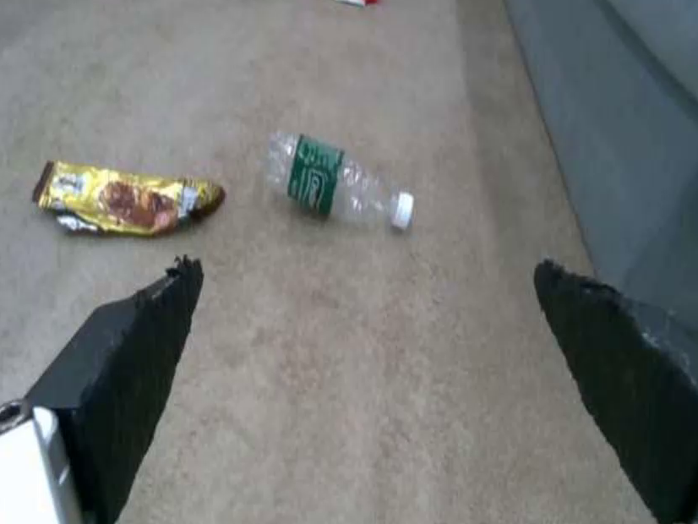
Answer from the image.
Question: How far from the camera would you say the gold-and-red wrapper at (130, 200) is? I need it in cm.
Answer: 47.5 cm

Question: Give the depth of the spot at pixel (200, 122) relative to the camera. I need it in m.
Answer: 0.602 m

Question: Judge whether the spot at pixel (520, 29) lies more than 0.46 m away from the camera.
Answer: yes

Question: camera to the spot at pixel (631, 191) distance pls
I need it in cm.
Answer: 44.2 cm

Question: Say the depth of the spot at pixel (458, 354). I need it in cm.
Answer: 41.4 cm

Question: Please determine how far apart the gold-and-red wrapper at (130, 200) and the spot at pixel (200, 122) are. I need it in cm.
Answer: 16.6 cm

